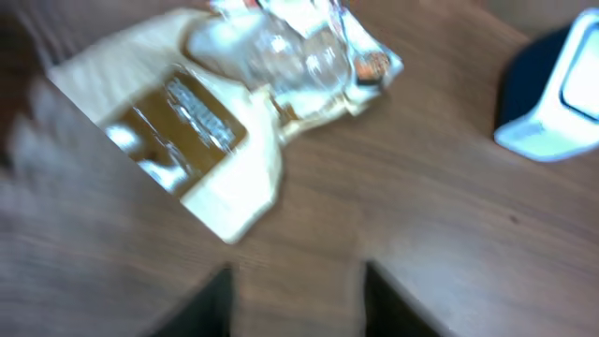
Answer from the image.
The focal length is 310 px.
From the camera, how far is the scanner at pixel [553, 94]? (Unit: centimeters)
28.1 centimeters
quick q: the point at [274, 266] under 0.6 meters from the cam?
Yes
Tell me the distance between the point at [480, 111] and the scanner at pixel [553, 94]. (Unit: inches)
2.6 inches
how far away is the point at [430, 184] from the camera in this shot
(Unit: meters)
0.299 meters
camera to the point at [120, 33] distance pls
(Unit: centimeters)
23.2 centimeters
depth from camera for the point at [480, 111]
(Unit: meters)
0.337 meters
